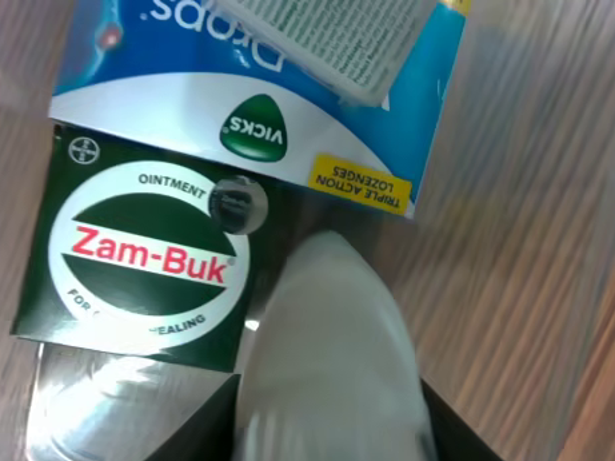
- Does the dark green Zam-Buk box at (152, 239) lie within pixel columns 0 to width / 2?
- yes
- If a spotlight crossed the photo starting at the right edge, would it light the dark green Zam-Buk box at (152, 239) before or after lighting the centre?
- after
